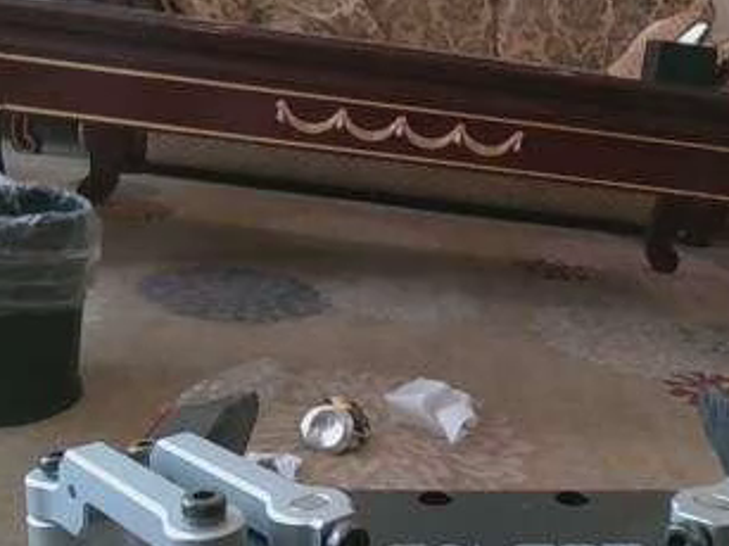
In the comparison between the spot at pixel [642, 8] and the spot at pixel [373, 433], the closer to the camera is the spot at pixel [373, 433].
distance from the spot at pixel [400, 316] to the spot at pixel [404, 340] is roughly 13 centimetres
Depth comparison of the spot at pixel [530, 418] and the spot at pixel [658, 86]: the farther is the spot at pixel [658, 86].
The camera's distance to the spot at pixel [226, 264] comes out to 204 centimetres.
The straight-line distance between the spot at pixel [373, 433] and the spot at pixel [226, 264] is 85 centimetres.
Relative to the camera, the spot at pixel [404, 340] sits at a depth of 169 centimetres.
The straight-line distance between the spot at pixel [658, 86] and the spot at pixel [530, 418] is 67 centimetres.
